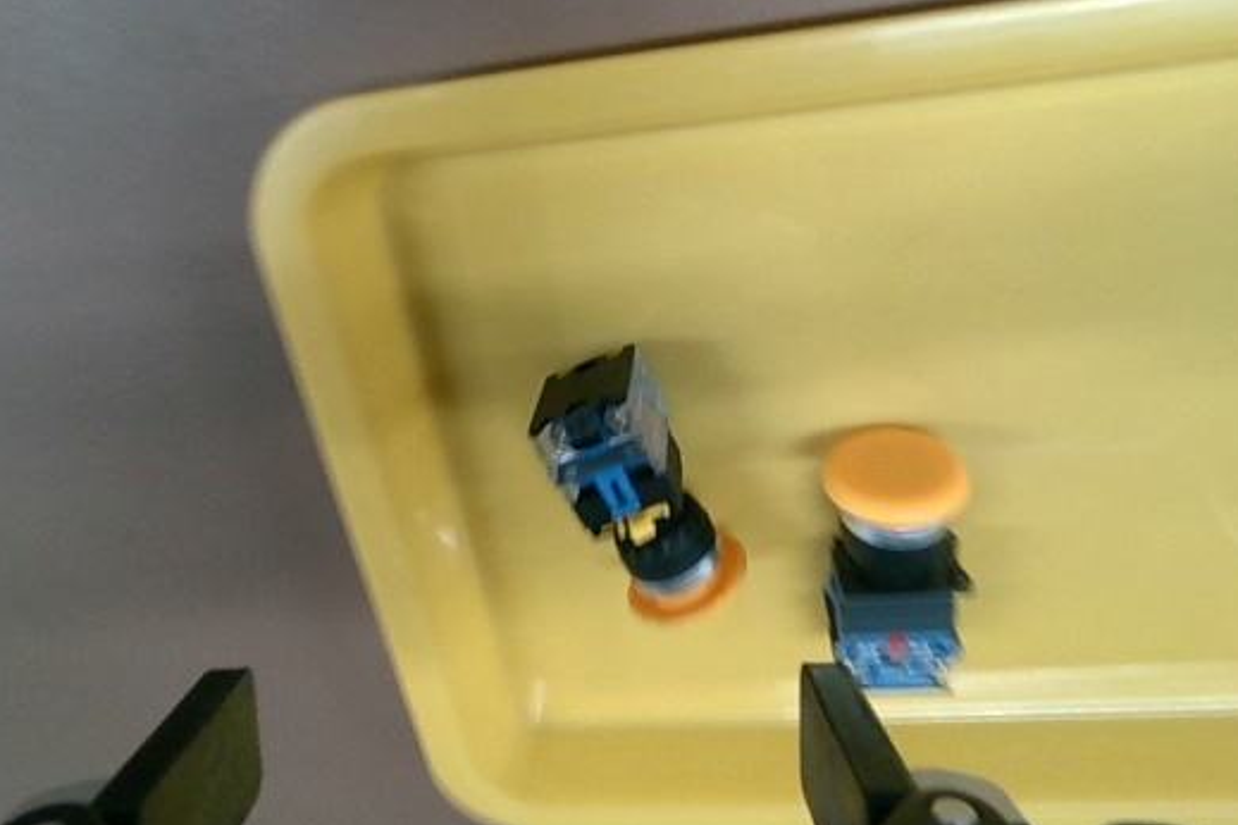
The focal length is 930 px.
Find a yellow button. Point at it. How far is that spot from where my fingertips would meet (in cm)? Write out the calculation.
Where the fingertips would meet: pixel (529, 680), depth ≈ 16.4 cm
Yellow button: pixel (888, 473), depth ≈ 25.7 cm
Ahead = object depth − fingertip depth = 25.7 − 16.4 = 9.3 cm
Right of the fingertips ≈ 9.4 cm
Down from the fingertips ≈ -2.4 cm
Straight-line distance = √(ahead² + right² + down²) = √(9.3² + 9.4² + (-2.4)²) = 13.4 cm
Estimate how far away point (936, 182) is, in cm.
23.8
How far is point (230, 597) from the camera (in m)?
0.335
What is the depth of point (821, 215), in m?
0.246
